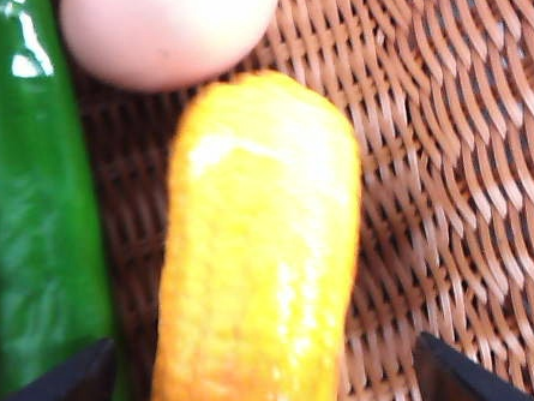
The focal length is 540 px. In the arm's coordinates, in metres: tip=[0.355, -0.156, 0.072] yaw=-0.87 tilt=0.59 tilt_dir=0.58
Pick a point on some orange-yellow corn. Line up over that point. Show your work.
Orange-yellow corn: at (258, 292)
Spot straight below the gripper: (271, 350)
Gap right in the picture ≈ -0.003 m
Gap up in the picture ≈ 0.013 m
Picture right, in the arm's axes = (cos(yaw), sin(yaw)) = (cos(-0.87), sin(-0.87)) = (0.645, -0.764)
Picture up, in the arm's axes = (-sin(yaw), cos(yaw)) = (0.764, 0.645)
Move = gap right × picture right + gap up × picture up = -0.003 × (0.645, -0.764) + 0.013 × (0.764, 0.645) = (0.008, 0.011) m
Target = tip + move = (0.355, -0.156) + (0.008, 0.011) = (0.363, -0.145) m
Length of the move = √(0.008² + 0.011²) = 0.014 m
Lined up before moving (within 0.02 m)? 0.014 < 0.02, so yes
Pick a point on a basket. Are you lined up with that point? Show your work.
Basket: at (498, 171)
Spot straight below the gripper: (271, 350)
Gap right in the picture ≈ 0.069 m
Gap up in the picture ≈ 0.051 m
Picture right, in the arm's axes = (cos(yaw), sin(yaw)) = (cos(-0.87), sin(-0.87)) = (0.645, -0.764)
Picture up, in the arm's axes = (-sin(yaw), cos(yaw)) = (0.764, 0.645)
Move = gap right × picture right + gap up × picture up = 0.069 × (0.645, -0.764) + 0.051 × (0.764, 0.645) = (0.083, -0.020) m
Target = tip + move = (0.355, -0.156) + (0.083, -0.020) = (0.438, -0.176) m
Length of the move = √(0.083² + (-0.020)²) = 0.085 m
Lined up (within 0.02 m)? 0.085 ≥ 0.02, so no
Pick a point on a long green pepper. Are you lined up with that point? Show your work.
Long green pepper: at (36, 196)
Spot straight below the gripper: (271, 350)
Gap right in the picture ≈ -0.056 m
Gap up in the picture ≈ 0.037 m
Picture right, in the arm's axes = (cos(yaw), sin(yaw)) = (cos(-0.87), sin(-0.87)) = (0.645, -0.764)
Picture up, in the arm's axes = (-sin(yaw), cos(yaw)) = (0.764, 0.645)
Move = gap right × picture right + gap up × picture up = -0.056 × (0.645, -0.764) + 0.037 × (0.764, 0.645) = (-0.008, 0.067) m
Target = tip + move = (0.355, -0.156) + (-0.008, 0.067) = (0.347, -0.089) m
Length of the move = √((-0.008)² + 0.067²) = 0.067 m
Lined up (within 0.02 m)? 0.067 ≥ 0.02, so no
